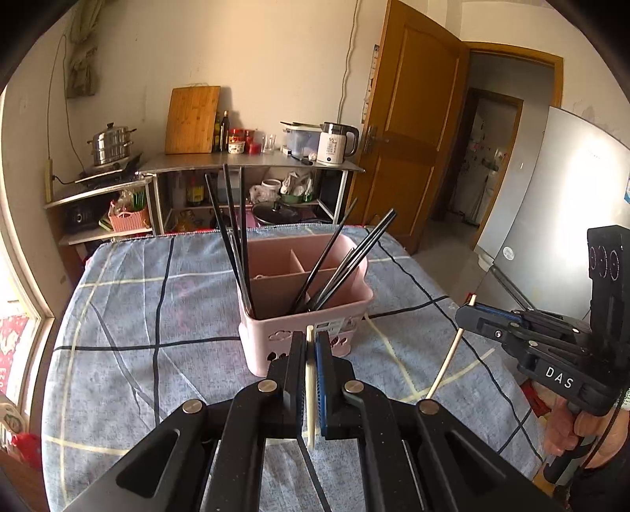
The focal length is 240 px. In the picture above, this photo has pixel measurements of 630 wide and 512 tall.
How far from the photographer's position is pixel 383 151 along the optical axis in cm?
132.8

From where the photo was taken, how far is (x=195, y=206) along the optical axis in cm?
135.1

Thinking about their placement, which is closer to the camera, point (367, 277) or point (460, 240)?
point (367, 277)

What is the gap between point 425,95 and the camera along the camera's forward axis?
1.122 m

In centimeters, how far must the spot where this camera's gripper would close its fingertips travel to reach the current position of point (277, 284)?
14.0

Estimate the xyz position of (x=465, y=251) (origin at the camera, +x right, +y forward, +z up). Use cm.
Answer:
(179.2, 242.3, 28.4)

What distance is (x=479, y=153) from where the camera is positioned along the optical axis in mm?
2633

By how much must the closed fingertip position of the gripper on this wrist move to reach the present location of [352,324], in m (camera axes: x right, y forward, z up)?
(0.050, 0.161, -0.026)

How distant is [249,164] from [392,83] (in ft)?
3.223

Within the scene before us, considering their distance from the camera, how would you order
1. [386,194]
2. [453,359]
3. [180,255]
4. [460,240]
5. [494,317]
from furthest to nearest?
[460,240], [386,194], [180,255], [453,359], [494,317]

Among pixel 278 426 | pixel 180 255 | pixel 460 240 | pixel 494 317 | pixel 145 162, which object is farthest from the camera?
pixel 460 240

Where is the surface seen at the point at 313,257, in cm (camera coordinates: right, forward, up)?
(0.2, 31.3, 2.4)

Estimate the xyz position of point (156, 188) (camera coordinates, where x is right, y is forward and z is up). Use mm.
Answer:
(-758, 945, 424)

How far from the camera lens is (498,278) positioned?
0.807 metres

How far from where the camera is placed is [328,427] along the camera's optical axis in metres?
0.066

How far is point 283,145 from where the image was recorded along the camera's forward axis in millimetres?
1433

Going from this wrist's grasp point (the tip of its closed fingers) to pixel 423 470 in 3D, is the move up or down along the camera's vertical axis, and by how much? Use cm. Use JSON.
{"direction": "down", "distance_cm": 2.3}

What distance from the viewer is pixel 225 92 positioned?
1.098 m

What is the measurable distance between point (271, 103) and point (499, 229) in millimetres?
2595

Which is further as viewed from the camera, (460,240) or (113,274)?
(460,240)

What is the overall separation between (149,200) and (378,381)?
47.80 inches

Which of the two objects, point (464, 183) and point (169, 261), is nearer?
point (169, 261)

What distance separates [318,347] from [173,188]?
1.514 metres

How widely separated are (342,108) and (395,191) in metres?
0.707

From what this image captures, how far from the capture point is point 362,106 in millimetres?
1424

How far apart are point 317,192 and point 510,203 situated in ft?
7.120

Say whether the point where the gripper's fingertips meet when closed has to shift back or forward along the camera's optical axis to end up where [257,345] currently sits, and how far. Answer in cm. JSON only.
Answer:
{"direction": "forward", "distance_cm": 12.0}
